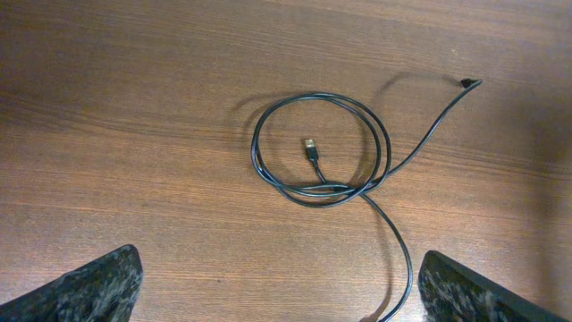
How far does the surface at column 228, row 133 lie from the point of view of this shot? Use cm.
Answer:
Around 41.1cm
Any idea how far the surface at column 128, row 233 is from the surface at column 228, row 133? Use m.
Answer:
Around 0.180m
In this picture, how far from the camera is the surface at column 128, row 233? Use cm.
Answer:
Around 35.4cm
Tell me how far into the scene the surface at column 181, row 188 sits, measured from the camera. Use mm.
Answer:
Around 380mm
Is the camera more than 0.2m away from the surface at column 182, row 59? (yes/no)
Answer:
Yes
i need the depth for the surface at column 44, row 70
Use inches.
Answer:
Around 15.8in
